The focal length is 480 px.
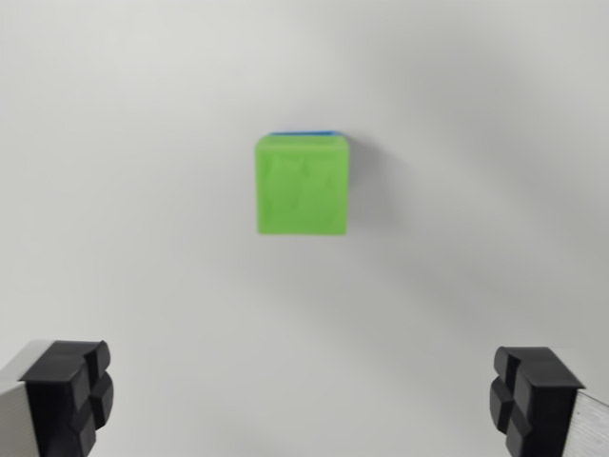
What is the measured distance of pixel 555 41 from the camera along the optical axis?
0.356 metres

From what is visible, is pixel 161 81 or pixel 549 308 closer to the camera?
pixel 161 81

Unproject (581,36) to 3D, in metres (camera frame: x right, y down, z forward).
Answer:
(0.197, -0.142, 0.355)

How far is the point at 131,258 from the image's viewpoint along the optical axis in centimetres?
40.4

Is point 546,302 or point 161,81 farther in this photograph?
point 546,302

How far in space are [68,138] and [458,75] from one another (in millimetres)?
301

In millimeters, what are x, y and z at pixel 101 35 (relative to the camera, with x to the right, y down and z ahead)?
(-154, -142, 355)

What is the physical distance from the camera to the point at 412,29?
0.353m

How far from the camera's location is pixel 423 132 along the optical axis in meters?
0.375

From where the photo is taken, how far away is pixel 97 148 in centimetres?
37.8

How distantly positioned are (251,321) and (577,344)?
11.32 inches

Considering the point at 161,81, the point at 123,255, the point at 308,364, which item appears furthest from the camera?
the point at 308,364

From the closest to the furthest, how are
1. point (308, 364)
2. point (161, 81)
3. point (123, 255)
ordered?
1. point (161, 81)
2. point (123, 255)
3. point (308, 364)

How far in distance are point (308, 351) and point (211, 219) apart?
14.6 centimetres

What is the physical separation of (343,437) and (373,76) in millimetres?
324

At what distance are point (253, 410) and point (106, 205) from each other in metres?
0.225

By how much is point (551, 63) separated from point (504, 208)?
11.3cm

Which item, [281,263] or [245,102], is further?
[281,263]

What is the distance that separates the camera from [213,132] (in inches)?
14.74

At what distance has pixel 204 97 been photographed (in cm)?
36.7

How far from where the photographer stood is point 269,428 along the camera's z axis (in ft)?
1.486

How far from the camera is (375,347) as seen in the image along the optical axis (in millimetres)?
429

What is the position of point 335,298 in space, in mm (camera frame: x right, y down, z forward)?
(20, 59, 415)
